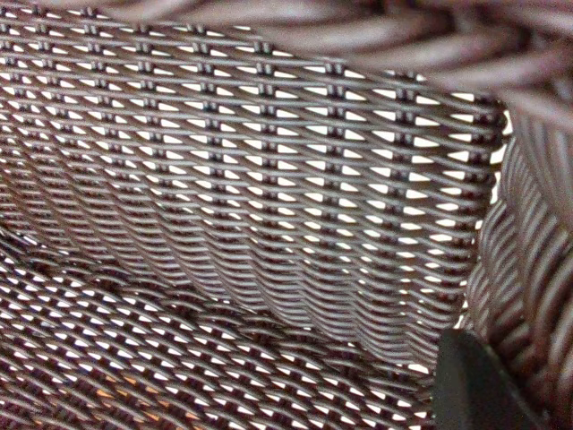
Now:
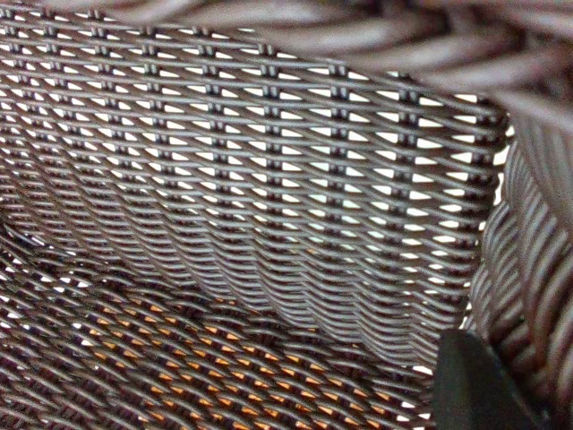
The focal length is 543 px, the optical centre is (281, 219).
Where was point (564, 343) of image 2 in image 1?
on the gripper
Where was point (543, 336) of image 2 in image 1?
on the gripper
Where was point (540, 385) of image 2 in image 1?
on the gripper
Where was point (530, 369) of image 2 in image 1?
on the gripper
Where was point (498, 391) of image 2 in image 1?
on the gripper
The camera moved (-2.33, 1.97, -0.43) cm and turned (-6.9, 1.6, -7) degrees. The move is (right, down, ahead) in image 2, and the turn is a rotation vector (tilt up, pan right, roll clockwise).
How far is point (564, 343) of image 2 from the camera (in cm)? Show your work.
Same point in image 1: it moves with the camera, so can't triangulate
Depth by eye ≈ 10.4 cm
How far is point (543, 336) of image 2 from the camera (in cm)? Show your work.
Same point in image 1: it moves with the camera, so can't triangulate
Depth by eye ≈ 11.5 cm
